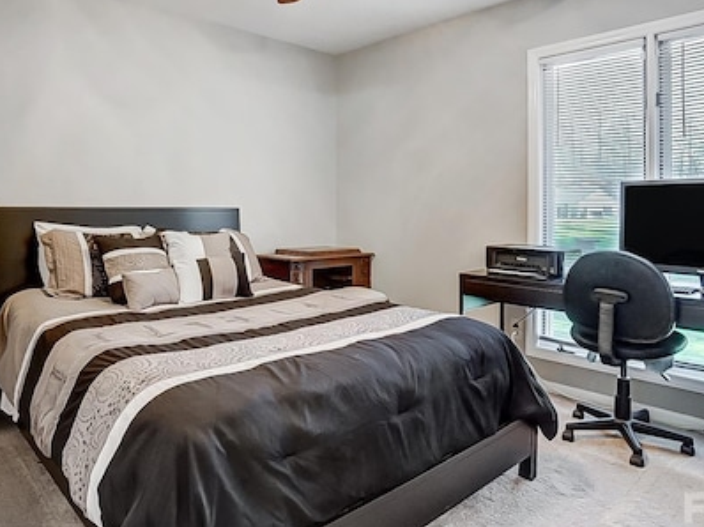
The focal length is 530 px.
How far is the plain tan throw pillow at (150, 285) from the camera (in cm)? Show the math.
Edge pixels: (123, 292), (177, 283)
Real size: about 28.6 cm
Size in the image = sqrt((177 - 123)^2 + (292 - 283)^2) = 55 px
Depth = focal length * real size / size in the image = 530 * 28.6 / 55 = 275.6 cm
